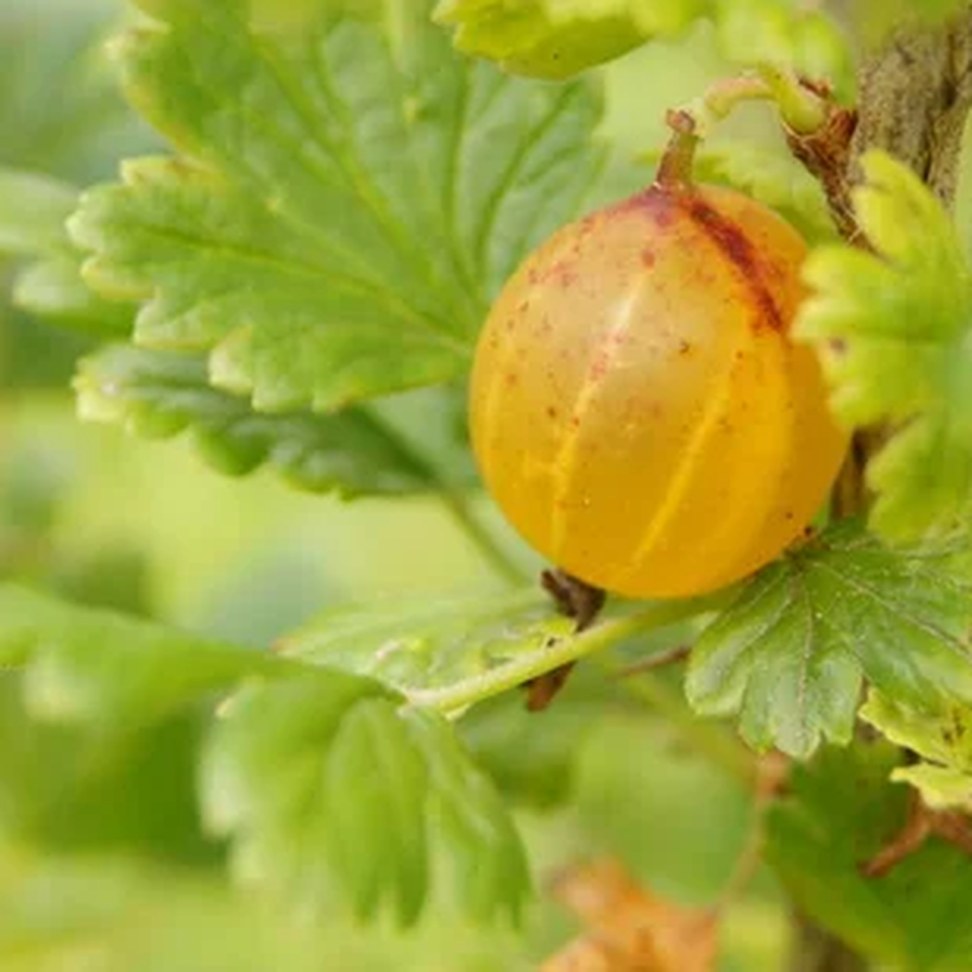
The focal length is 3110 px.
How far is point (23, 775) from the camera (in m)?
0.254
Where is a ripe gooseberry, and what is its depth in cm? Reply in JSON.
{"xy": [655, 394], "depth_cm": 13.9}
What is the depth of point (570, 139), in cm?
16.9
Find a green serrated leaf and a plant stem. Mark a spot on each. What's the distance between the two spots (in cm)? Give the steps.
Green serrated leaf: pixel (331, 199), depth ~ 16.4 cm
Plant stem: pixel (558, 655), depth ~ 14.6 cm
Gap across the image ~ 2.5 cm
Depth gap = 16.4 - 14.6 = 1.8 cm
Distance = sqrt(gap across the image**2 + depth gap**2) = sqrt(2.5**2 + 1.8**2) = 3.1 cm
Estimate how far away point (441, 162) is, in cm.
16.7
